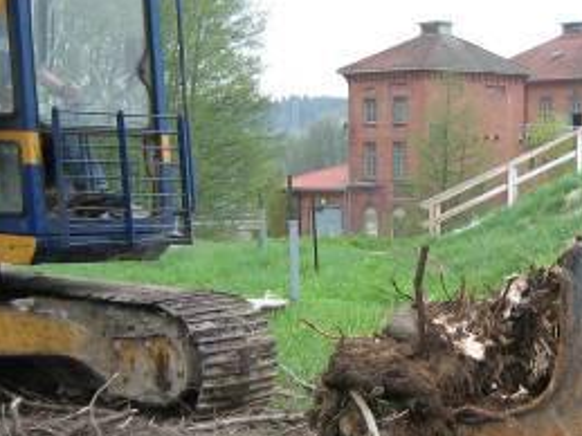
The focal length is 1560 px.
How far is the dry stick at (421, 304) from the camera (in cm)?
522.3
